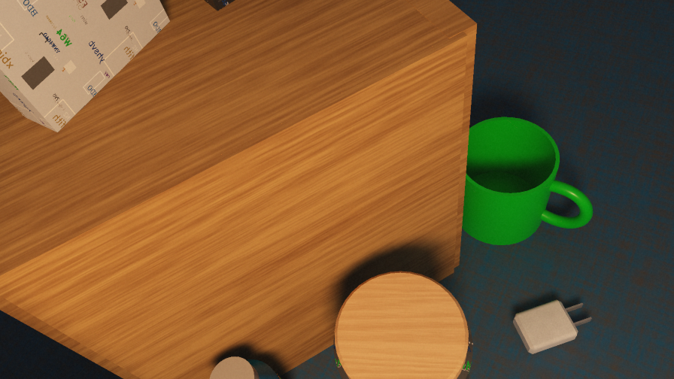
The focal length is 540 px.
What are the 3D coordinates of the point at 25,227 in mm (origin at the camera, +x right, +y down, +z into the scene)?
(-136, 17, 235)

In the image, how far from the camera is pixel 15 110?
0.919 feet

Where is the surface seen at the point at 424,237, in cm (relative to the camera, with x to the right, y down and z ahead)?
(6.5, 3.5, 39.7)

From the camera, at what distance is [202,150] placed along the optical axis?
24.5 centimetres

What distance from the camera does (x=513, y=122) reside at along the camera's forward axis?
463 mm

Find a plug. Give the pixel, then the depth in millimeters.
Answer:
[547, 325], 425 millimeters

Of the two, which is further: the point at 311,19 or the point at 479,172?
the point at 479,172

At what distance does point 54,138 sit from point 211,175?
87 millimetres

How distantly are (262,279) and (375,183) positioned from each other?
0.296ft

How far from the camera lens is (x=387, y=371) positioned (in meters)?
0.302

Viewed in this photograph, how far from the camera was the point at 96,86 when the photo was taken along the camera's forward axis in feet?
0.902

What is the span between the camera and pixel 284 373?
45.2 cm

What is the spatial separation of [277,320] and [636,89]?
445mm

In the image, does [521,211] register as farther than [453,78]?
Yes

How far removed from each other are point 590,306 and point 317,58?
0.325 m

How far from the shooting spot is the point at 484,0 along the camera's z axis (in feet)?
2.216

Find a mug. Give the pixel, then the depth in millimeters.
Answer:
(513, 169), 515 millimeters

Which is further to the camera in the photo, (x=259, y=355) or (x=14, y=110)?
(x=259, y=355)

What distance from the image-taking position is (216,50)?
283mm
